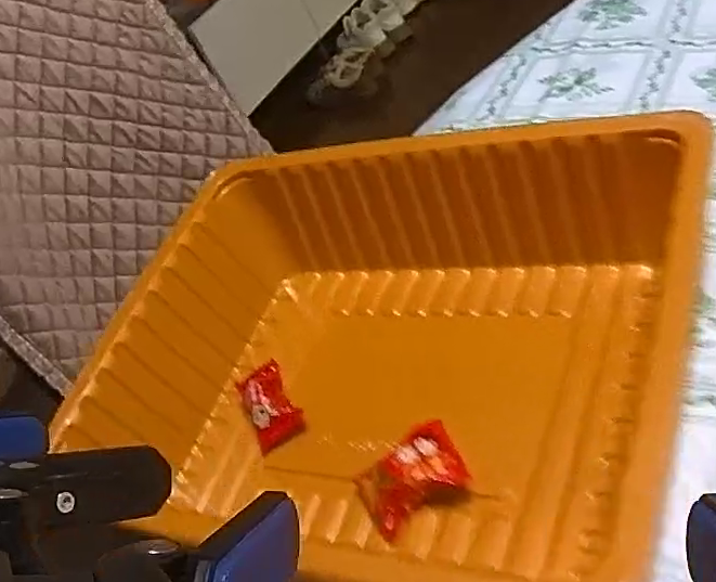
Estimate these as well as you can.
Work out how much farther the surface at <290, 4> lies from the camera than the surface at <231, 121> does. No need to be exact. Write numbers in words.
One hundred twenty-nine centimetres
What is the depth value of the surface at <251, 311>? No need to be exact. Write numbers in words.
Forty-four centimetres
Say the depth of the surface at <174, 413>. No need to be exact. Write numbers in words.
Forty centimetres
What is the depth value of the surface at <116, 378>? No need to be exact. Write numbers in words.
Thirty-eight centimetres
Which is the more faraway one, the surface at <319, 54> or the surface at <400, 550>?
The surface at <319, 54>
